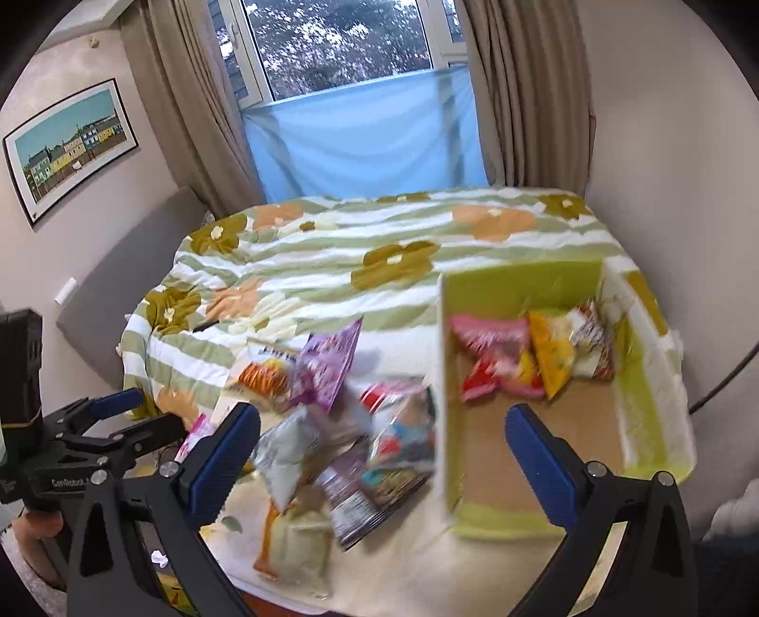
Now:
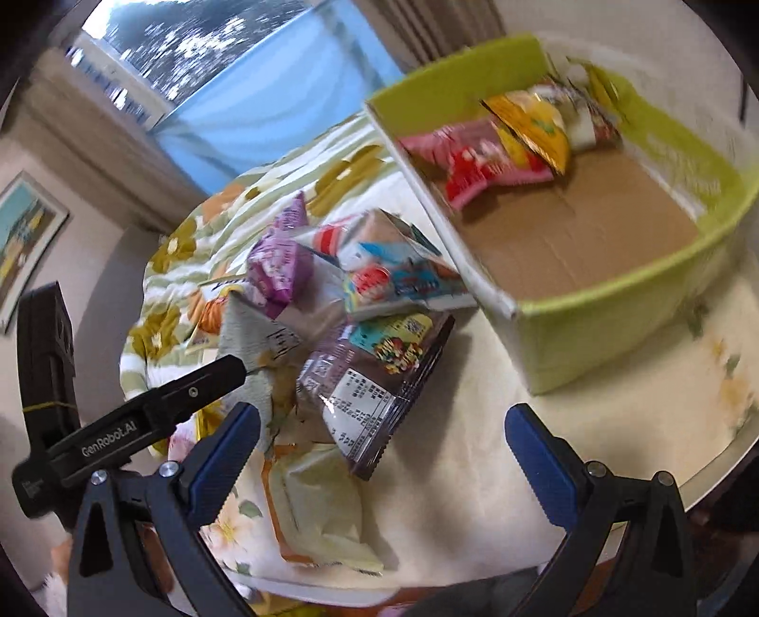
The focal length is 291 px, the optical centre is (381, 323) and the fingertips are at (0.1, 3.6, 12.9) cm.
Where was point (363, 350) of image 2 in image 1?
[367, 484]
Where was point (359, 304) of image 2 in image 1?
[376, 462]
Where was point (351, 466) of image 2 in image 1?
[339, 541]
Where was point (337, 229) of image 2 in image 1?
[381, 398]
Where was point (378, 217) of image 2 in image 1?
[410, 405]
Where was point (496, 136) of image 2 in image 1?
[519, 353]
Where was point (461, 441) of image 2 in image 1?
[401, 541]
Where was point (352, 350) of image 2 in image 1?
[361, 482]
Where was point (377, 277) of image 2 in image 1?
[393, 447]
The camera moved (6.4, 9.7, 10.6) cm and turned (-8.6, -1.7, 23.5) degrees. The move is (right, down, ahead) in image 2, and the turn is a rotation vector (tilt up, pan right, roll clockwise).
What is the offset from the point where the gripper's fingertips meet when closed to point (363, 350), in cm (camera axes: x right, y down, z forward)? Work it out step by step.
Match in image 1: (367, 484)
Lens distortion: too large to triangulate
Depth by eye ~ 17.6 cm
Right of the camera = (x - centre x) * depth / focal length = (363 - 381) * 17.6 / 291 = -1.1 cm
Down from the camera = (y - centre y) * depth / focal length = (350 - 323) * 17.6 / 291 = 1.6 cm
From the fingertips = (right, down, depth) - fingertips = (-1.1, 1.6, 17.6) - (0.1, 3.6, 12.9) = (-1.2, -2.0, 4.7) cm
If I closed now, would that point be between the fingertips? no
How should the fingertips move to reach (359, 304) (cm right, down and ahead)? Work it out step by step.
Match in image 1: (376, 462)
Lens distortion: too large to triangulate
Depth by eye ~ 17.8 cm
Right of the camera = (x - centre x) * depth / focal length = (359 - 381) * 17.8 / 291 = -1.3 cm
Down from the camera = (y - centre y) * depth / focal length = (304 - 323) * 17.8 / 291 = -1.2 cm
From the fingertips = (right, down, depth) - fingertips = (-1.3, -1.2, 17.8) - (0.1, 3.6, 12.9) = (-1.4, -4.8, 4.9) cm
If I closed now, would that point be between the fingertips? no
